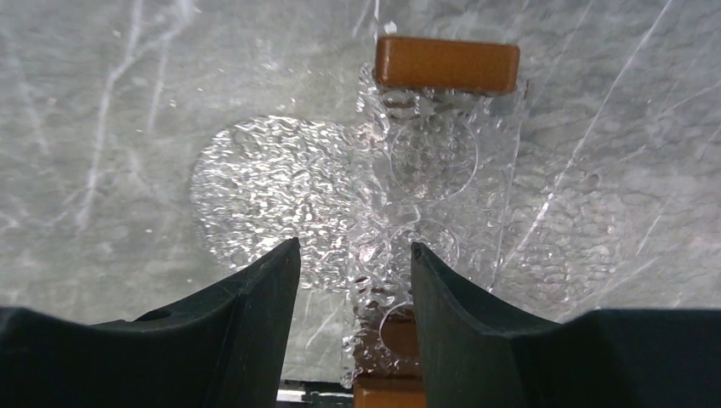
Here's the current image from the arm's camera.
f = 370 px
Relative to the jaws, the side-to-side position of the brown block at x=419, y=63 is 3 cm to the right.
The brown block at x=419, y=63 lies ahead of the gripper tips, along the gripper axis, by 6 cm.
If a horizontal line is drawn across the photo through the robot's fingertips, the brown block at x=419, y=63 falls above it.
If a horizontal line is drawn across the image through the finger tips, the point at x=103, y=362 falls below it.
